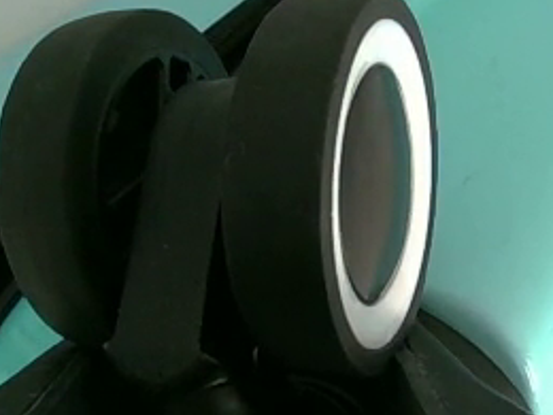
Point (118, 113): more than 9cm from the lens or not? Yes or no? yes
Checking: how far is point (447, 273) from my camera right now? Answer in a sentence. It's roughly 15.6cm from the lens.
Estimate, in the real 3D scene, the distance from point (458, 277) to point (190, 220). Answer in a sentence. The distance is about 6.2cm.
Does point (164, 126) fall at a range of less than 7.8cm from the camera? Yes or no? no
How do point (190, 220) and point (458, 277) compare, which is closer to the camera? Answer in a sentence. I'd say point (190, 220).
